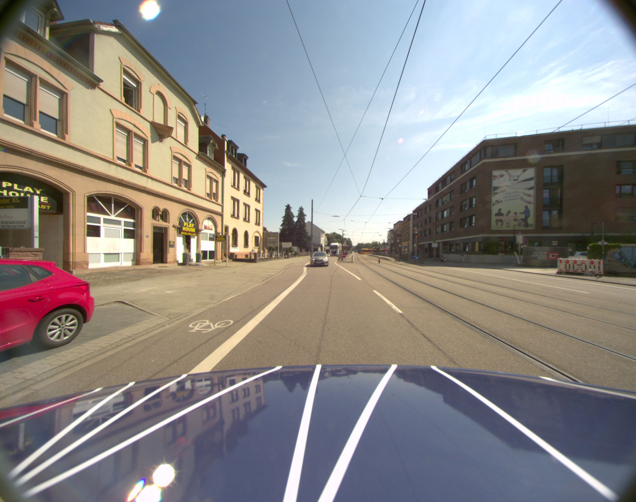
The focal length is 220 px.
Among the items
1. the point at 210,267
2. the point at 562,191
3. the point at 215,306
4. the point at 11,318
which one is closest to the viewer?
the point at 11,318

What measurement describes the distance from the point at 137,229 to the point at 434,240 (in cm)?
5342

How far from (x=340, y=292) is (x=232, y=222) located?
1942 cm

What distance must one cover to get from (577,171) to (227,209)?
4370cm

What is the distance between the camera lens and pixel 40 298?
343cm

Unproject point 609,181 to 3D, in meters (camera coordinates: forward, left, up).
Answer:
(28.00, -36.40, 9.00)

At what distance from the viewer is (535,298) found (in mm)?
8065

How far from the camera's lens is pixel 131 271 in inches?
493

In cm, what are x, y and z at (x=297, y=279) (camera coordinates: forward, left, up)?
(1305, 127, -151)

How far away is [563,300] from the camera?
7565 mm

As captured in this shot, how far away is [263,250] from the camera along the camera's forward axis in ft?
111

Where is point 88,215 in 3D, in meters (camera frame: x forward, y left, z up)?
(10.82, 11.17, 1.86)

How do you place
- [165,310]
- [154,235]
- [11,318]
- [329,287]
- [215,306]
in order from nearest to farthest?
[11,318], [165,310], [215,306], [329,287], [154,235]

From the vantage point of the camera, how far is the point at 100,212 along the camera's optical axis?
11229mm

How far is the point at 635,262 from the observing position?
14368 mm

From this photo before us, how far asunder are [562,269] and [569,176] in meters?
22.2

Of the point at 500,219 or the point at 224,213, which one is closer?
the point at 224,213

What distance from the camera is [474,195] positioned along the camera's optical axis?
1349 inches

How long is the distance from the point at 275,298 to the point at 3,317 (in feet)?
18.6

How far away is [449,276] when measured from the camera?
14.8 metres

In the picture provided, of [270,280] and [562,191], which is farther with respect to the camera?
[562,191]

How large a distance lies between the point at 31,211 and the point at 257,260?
15881 mm

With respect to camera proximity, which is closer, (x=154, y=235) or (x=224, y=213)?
(x=154, y=235)
